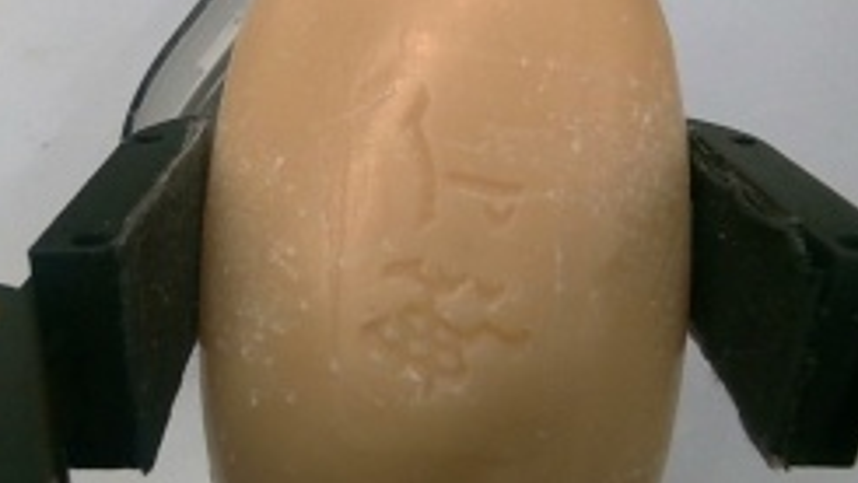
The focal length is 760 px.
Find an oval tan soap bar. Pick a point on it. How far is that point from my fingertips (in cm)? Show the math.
Where the fingertips would meet: pixel (422, 156), depth ≈ 10.8 cm
Oval tan soap bar: pixel (446, 215), depth ≈ 8.1 cm
Ahead = object depth - fingertip depth = 8.1 - 10.8 = -2.7 cm
Right of the fingertips ≈ 0.1 cm
Down from the fingertips ≈ 0.7 cm
Total distance = √(ahead² + right² + down²) = √((-2.7)² + 0.1² + 0.7²) = 2.8 cm
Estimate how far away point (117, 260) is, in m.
0.07
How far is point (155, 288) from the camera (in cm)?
8.2
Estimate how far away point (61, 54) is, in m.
0.24
